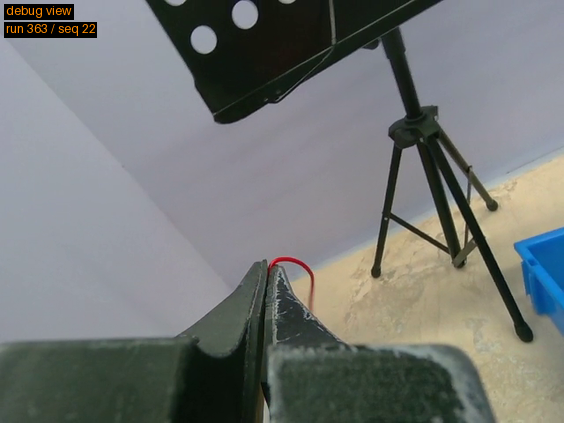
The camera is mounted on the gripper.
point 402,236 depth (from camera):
0.700 m.
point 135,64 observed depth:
0.541 m.
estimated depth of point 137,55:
0.535 m.
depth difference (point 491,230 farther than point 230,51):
0.298 m.
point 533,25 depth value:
0.564 m.
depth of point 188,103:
0.579 m.
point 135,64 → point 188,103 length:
0.097 m.
